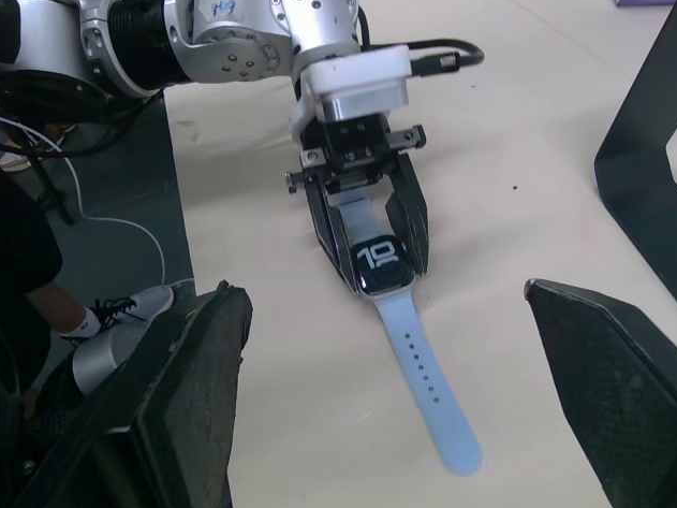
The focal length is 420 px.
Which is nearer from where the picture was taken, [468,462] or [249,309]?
[249,309]

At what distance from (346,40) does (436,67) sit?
5.7 cm

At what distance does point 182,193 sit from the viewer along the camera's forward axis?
0.343 m

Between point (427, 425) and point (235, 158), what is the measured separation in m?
0.260

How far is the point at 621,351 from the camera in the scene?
68mm

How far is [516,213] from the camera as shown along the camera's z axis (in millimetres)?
295

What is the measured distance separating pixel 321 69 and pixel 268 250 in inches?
5.50

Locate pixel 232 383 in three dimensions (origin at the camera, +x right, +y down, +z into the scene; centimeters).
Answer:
(-2.1, 2.6, 8.5)

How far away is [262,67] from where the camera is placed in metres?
0.267

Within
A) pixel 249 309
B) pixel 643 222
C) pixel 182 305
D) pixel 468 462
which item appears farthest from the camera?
pixel 643 222

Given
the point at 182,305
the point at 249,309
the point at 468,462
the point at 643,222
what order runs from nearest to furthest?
the point at 182,305
the point at 249,309
the point at 468,462
the point at 643,222

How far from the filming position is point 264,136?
37.6 centimetres

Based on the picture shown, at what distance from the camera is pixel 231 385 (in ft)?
0.274

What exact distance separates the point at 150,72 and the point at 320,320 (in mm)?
193

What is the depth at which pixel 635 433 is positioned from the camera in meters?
0.066

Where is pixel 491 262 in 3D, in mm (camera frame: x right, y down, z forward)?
(98, 5, 272)

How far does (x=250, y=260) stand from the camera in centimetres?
29.5

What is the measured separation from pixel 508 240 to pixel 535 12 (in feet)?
1.094

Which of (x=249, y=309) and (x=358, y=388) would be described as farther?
(x=358, y=388)

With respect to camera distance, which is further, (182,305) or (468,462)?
(468,462)

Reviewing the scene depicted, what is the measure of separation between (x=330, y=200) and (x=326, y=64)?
0.104 meters

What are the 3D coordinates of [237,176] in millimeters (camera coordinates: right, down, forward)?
(-83, -64, 349)

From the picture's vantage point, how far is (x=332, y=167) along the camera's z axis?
25.4 cm
